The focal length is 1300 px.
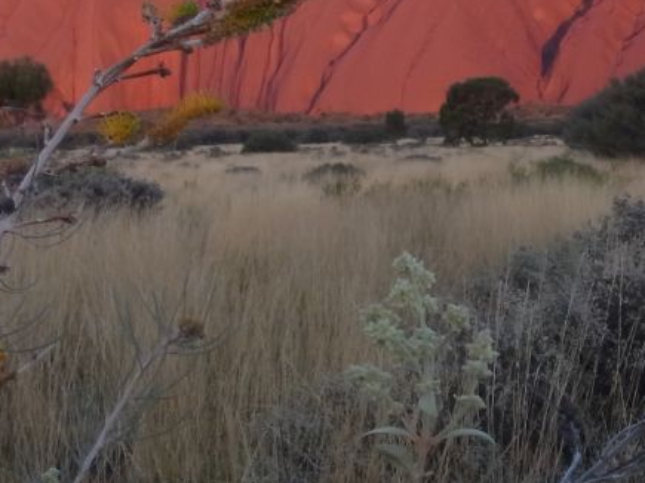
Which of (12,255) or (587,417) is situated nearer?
(587,417)

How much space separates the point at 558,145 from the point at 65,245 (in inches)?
835

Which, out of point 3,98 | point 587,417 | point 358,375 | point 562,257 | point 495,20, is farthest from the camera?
point 495,20

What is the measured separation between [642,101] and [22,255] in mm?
14719

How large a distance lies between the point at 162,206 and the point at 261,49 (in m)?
53.8

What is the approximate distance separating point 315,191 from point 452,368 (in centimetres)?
813

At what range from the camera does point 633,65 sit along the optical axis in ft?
172

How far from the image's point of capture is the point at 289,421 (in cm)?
364

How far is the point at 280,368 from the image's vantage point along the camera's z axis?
437cm

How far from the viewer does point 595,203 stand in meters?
9.05

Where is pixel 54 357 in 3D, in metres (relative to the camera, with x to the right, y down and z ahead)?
(-0.79, 0.34, 4.12)

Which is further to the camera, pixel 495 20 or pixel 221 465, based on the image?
pixel 495 20

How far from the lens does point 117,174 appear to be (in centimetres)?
1224

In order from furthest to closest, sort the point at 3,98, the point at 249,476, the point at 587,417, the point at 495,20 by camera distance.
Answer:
the point at 495,20 → the point at 587,417 → the point at 249,476 → the point at 3,98

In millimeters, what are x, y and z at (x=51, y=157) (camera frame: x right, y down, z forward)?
(-245, -78, 1252)

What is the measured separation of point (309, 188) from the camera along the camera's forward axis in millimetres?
12421

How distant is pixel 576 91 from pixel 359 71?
9.98 meters

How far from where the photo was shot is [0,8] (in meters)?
68.8

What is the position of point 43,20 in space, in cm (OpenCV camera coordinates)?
(-1362, -1106, 6720)

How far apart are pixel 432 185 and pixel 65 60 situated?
180 ft

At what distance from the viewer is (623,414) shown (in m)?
3.88

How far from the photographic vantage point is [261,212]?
29.7ft

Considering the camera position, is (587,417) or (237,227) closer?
(587,417)
